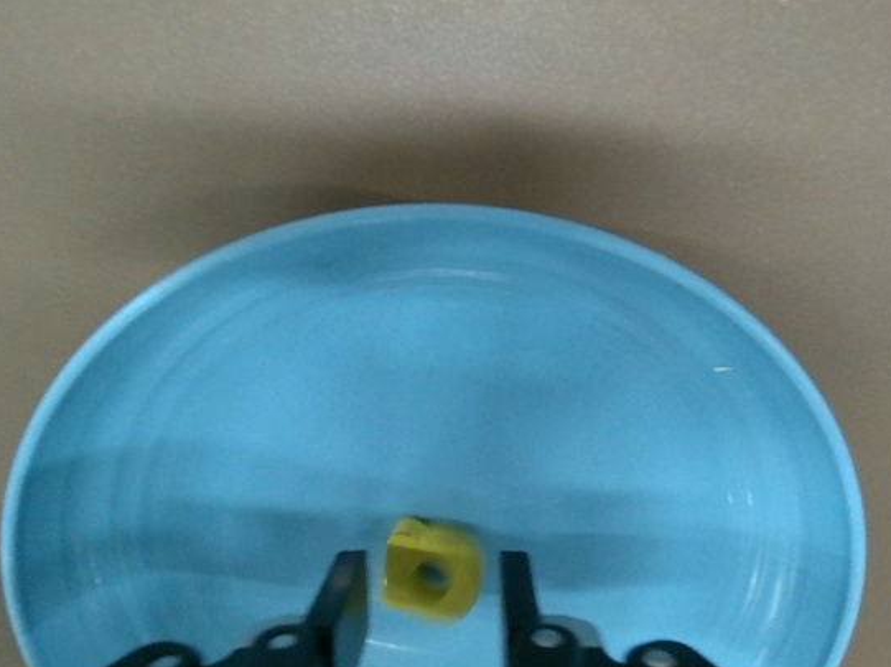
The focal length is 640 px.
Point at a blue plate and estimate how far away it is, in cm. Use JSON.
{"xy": [269, 373], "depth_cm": 14.3}
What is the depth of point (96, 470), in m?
0.142
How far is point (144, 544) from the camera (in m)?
0.154
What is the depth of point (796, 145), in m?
0.137
